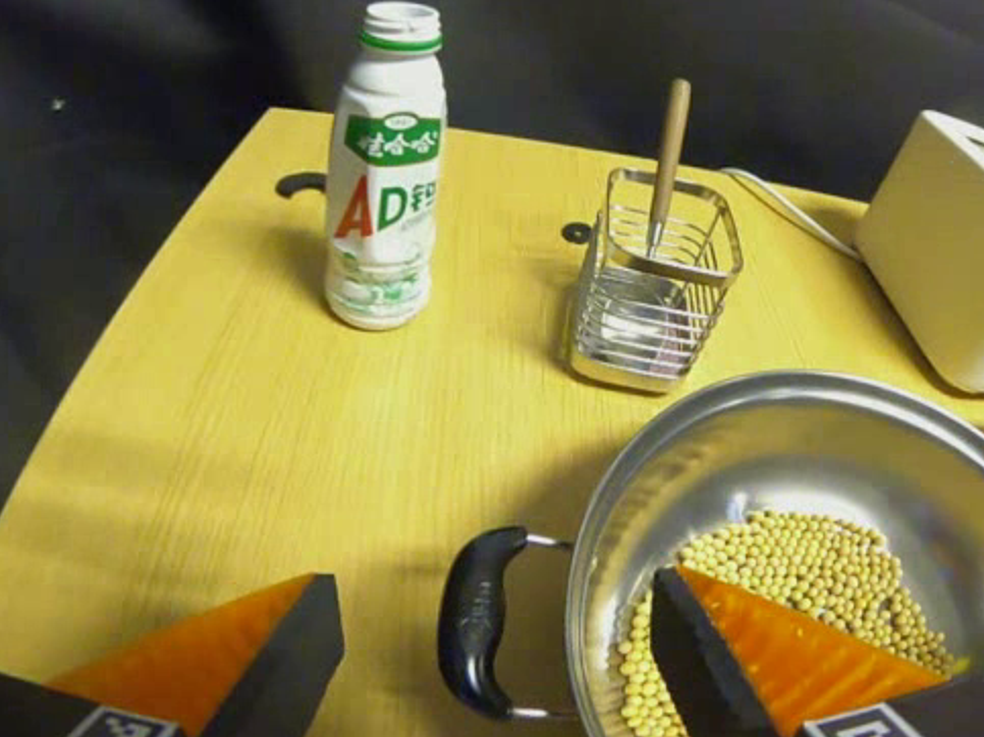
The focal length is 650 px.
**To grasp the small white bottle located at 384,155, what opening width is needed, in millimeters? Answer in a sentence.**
In reality, the small white bottle located at 384,155 is 54 mm wide.

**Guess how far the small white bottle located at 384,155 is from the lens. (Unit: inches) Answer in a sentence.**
From where the picture was taken, the small white bottle located at 384,155 is about 12 in away.

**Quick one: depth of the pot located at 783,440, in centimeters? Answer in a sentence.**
The range from the camera to the pot located at 783,440 is 28 cm.

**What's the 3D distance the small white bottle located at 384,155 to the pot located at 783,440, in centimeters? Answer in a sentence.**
The direct distance between the small white bottle located at 384,155 and the pot located at 783,440 works out to 25 cm.

